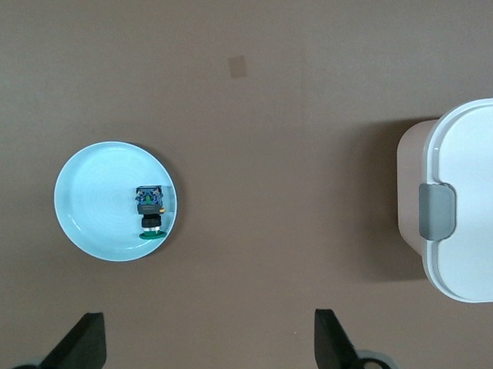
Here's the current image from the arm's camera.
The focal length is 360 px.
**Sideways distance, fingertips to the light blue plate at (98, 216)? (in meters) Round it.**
0.20 meters to the left, approximately.

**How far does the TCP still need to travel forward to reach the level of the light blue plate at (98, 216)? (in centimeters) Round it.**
39 centimeters more.

